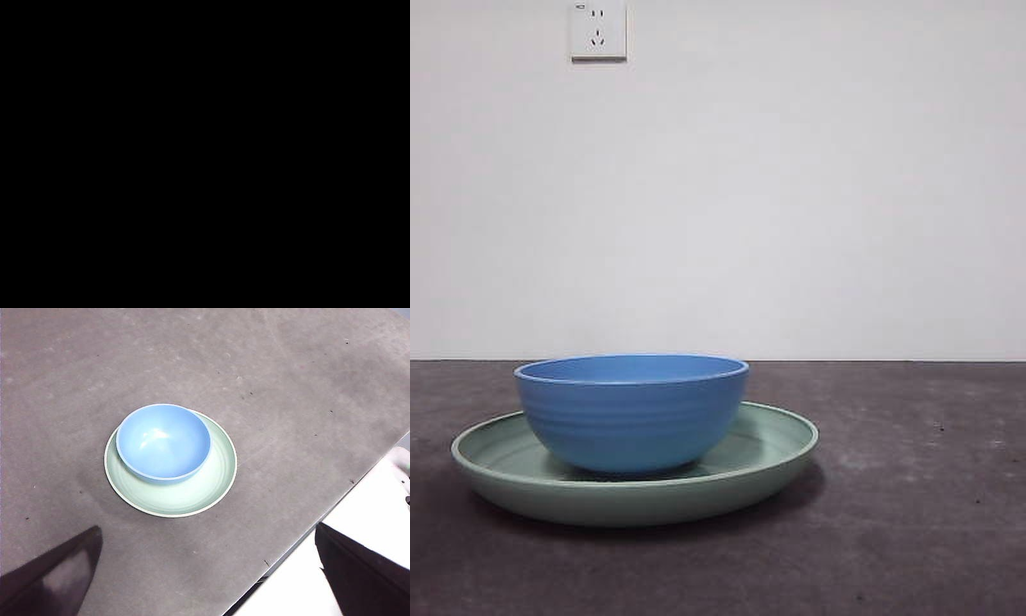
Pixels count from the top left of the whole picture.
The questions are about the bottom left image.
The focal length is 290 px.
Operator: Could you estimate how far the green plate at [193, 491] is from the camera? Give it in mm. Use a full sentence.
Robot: The camera sees the green plate at [193, 491] at a depth of 439 millimetres.
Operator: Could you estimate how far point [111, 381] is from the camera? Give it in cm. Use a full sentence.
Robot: From the viewpoint of this photo, point [111, 381] is 53.9 centimetres away.
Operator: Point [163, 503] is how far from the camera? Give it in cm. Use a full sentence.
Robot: From where the picture was taken, point [163, 503] is about 42.0 centimetres away.
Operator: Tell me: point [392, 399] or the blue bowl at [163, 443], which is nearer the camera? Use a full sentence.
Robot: Of point [392, 399] and the blue bowl at [163, 443], the shallower in depth is the blue bowl at [163, 443].
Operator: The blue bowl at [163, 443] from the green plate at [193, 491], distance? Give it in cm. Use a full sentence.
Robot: In the real scene, the blue bowl at [163, 443] and the green plate at [193, 491] are separated by 10.2 centimetres, point to point.
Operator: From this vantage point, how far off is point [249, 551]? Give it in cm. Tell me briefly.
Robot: Point [249, 551] appears at a camera distance of 40.7 centimetres.
